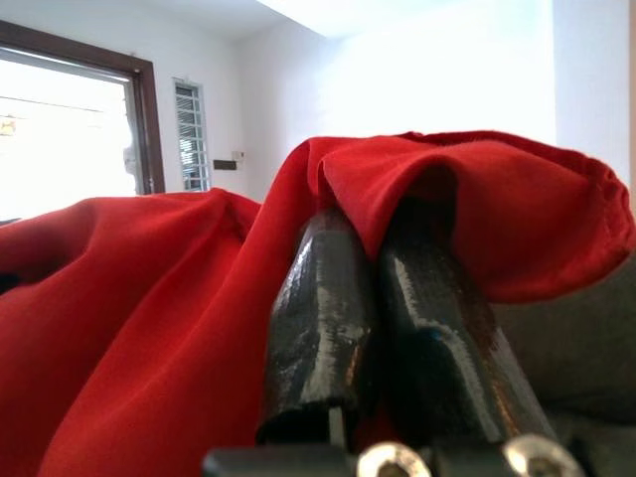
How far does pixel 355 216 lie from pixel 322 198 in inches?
0.79

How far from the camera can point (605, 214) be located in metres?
0.07

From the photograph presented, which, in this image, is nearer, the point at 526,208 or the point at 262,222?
the point at 526,208

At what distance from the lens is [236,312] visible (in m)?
0.08

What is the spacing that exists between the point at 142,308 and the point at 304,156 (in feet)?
0.18

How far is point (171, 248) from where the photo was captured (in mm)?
114

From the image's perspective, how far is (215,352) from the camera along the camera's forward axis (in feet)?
0.25

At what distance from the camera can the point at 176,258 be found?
114 millimetres

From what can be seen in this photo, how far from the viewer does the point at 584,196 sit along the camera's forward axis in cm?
7.2

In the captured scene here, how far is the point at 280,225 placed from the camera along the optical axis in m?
0.09

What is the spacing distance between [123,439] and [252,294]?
3.3 cm

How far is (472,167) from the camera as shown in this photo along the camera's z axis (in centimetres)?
6.7

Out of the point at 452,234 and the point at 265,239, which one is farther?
the point at 265,239

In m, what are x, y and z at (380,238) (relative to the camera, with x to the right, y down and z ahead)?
(0.010, 0.001, 0.064)

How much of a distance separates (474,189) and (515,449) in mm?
39

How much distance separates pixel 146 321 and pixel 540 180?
0.09m

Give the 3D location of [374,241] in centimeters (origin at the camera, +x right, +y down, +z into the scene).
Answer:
(0.9, 0.2, 6.4)

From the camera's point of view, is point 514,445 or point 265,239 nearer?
point 514,445

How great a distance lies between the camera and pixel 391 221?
0.215 feet

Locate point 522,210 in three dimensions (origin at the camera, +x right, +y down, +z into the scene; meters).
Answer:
(0.037, -0.004, 0.071)
